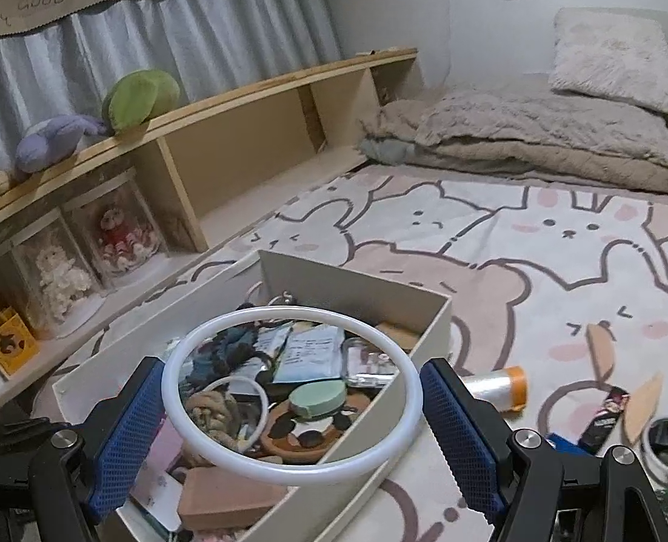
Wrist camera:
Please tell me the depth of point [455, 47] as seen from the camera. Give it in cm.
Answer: 110.9 centimeters
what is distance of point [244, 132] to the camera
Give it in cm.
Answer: 102.6 centimeters
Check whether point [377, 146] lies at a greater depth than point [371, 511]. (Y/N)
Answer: Y
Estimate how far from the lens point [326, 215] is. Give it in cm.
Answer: 81.0 centimeters
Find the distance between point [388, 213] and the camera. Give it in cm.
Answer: 76.6 centimeters
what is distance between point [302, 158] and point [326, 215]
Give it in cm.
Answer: 48.6 centimeters
